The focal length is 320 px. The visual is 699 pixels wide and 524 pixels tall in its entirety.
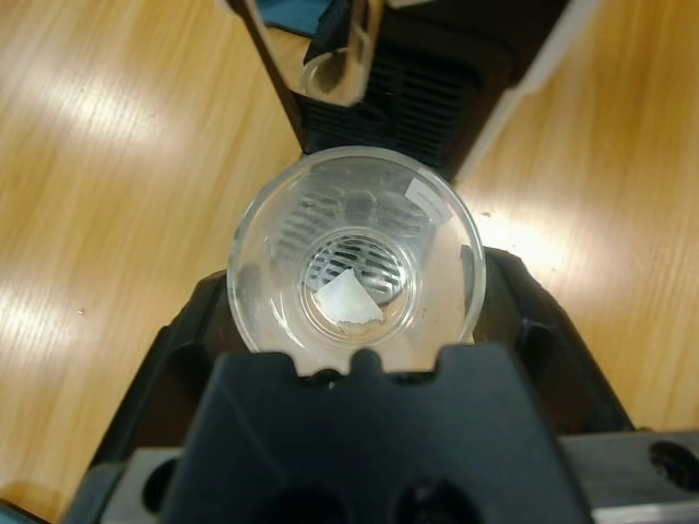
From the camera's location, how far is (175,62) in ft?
0.728

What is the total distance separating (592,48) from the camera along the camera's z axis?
0.697 feet

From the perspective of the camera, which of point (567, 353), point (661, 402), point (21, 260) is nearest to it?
point (567, 353)

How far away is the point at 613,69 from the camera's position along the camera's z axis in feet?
0.691

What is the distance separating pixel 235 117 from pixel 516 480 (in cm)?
24.4

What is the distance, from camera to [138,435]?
6.2 cm

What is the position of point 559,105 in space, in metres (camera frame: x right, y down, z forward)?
(0.132, -0.116, 0.209)

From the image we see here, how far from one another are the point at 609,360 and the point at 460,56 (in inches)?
7.64

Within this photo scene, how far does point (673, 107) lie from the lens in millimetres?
206

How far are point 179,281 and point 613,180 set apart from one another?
0.282 metres

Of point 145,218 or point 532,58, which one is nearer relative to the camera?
point 532,58

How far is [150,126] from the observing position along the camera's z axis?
0.218 meters

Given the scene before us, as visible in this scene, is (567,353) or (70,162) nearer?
(567,353)

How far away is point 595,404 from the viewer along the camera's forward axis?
0.209ft

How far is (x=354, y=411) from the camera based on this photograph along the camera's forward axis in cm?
4.9

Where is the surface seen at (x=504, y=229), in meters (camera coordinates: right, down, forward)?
(0.092, -0.033, 0.203)

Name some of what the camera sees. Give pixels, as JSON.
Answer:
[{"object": "clear glass cup", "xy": [358, 253]}]
